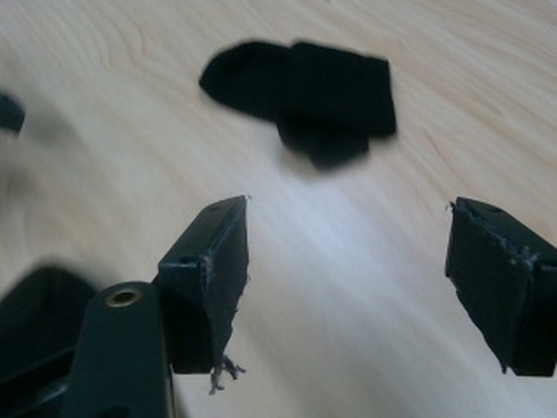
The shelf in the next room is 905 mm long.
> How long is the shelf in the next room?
905 mm
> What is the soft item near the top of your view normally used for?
It is normally worn on a foot to keep it warm and comfortable.
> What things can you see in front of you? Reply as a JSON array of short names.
["folded black sock", "light wood-grain surface", "black gripper jaws", "dark object at the left edge"]
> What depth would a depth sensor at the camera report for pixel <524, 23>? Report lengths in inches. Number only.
12.4
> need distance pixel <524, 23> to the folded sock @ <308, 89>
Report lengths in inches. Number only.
9.1
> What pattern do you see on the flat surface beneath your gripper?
It has a pale wood-grain pattern of fine streaks.
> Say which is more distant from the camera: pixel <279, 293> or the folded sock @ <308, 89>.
folded sock @ <308, 89>
